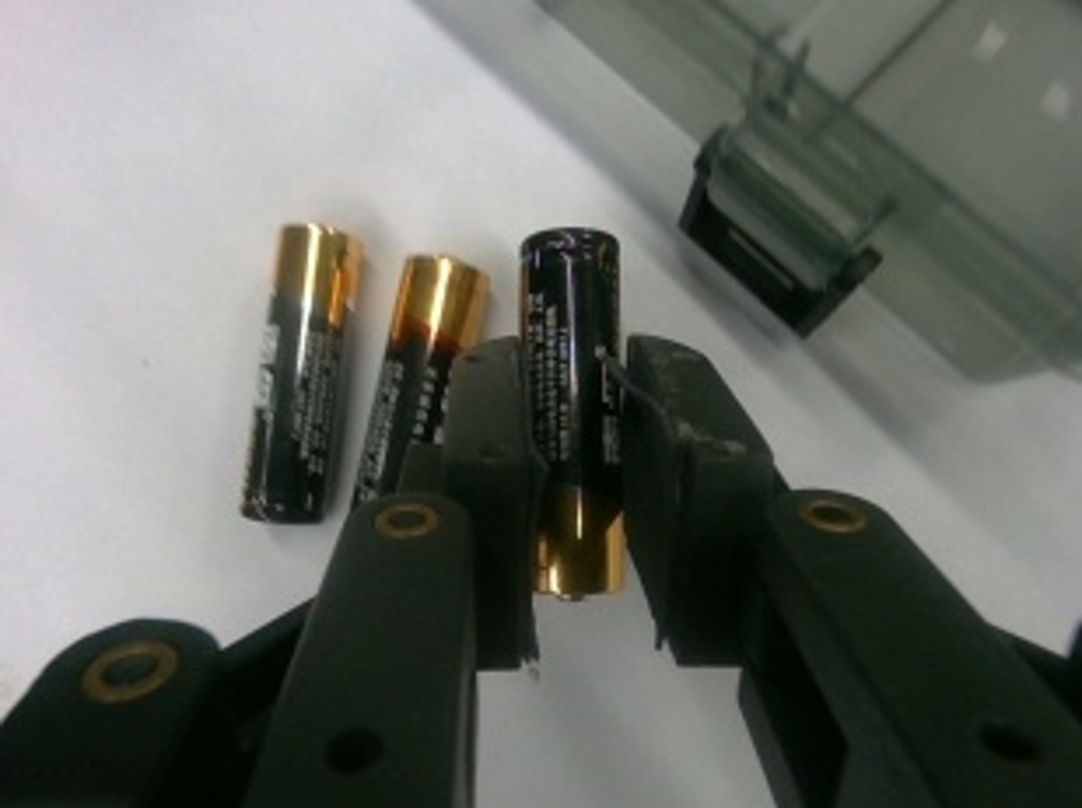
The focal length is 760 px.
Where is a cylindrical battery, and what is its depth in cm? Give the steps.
Position in the image: (320, 253)
Edge pixels: (282, 519), (322, 224)
Size in pixels = sqrt((322 - 282)**2 + (519 - 224)**2) = 298 px
True size ~ 4.8 cm
Distance from the camera = focal length * true size / size in pixels = 760 * 4.8 / 298 = 12.2 cm
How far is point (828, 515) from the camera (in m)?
0.072
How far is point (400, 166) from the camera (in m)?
0.134
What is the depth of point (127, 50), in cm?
14.8
